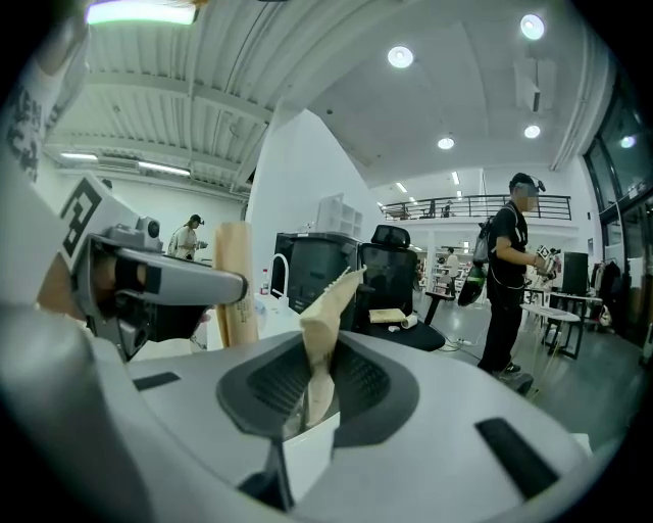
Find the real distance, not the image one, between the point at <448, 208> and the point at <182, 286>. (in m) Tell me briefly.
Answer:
Around 6.76 metres.
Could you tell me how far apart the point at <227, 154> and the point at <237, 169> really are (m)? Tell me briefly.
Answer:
About 0.37 metres apart.
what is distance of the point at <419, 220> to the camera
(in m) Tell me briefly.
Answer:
About 5.09 metres from the camera.
